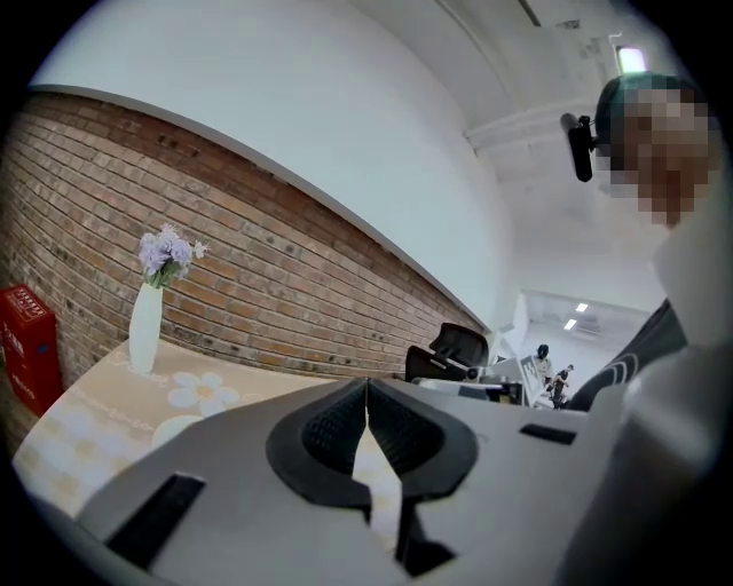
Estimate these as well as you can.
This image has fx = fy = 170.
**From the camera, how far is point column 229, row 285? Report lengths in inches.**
21.9in

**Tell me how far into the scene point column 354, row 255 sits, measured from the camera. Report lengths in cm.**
84.3cm

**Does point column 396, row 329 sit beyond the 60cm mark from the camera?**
yep

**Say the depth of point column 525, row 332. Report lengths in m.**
2.708m

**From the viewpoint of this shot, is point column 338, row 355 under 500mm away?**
nope

